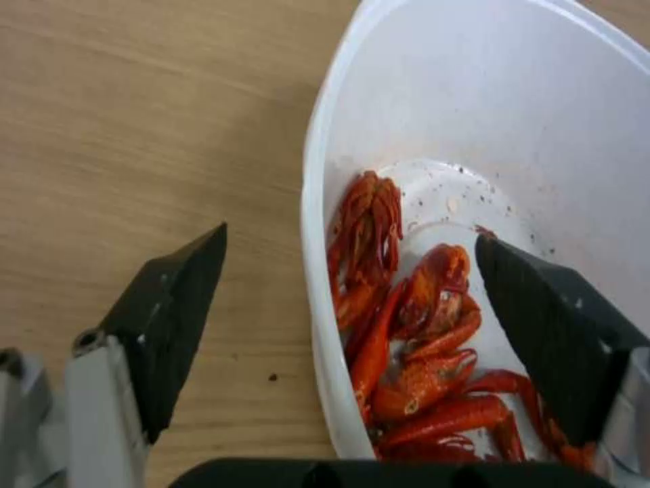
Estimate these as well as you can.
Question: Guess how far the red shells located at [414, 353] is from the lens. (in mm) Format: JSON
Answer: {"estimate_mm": 172}

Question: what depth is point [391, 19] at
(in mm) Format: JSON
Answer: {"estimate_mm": 149}

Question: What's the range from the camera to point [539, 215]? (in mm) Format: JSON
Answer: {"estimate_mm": 213}

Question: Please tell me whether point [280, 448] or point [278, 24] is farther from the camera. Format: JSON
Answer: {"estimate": "point [278, 24]"}

